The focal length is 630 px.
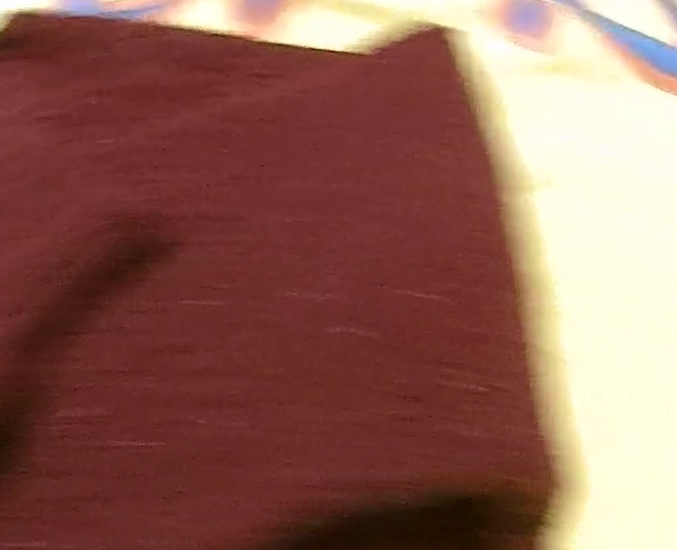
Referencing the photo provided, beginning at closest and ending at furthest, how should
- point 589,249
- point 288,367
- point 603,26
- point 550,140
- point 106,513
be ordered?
point 106,513, point 288,367, point 589,249, point 550,140, point 603,26

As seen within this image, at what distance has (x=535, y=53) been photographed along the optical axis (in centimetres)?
27.6

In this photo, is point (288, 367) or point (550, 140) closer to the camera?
point (288, 367)

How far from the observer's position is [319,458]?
5.42 inches

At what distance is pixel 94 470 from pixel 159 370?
0.029 metres

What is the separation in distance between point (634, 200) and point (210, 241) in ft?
0.569

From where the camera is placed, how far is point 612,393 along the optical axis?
0.196 metres

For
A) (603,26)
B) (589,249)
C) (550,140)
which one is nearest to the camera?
(589,249)

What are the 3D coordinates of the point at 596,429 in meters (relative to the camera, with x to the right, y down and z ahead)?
(0.085, 0.044, 0.189)

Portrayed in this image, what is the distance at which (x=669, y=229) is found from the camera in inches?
9.26

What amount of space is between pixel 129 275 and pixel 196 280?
0.018m

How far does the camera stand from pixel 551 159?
0.245 m

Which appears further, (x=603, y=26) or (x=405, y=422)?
(x=603, y=26)

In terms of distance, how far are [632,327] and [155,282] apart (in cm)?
16.1

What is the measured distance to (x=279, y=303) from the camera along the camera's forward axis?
16.0 cm

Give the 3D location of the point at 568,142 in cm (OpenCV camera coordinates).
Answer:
(9.7, -6.0, 25.1)

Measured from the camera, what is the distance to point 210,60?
236 mm

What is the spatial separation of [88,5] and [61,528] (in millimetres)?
257

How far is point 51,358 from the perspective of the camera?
0.480ft

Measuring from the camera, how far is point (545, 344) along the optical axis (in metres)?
0.203

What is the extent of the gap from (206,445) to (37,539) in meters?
0.046

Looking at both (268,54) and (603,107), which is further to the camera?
(603,107)

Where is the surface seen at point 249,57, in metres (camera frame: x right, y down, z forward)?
(-0.030, -0.087, 0.237)
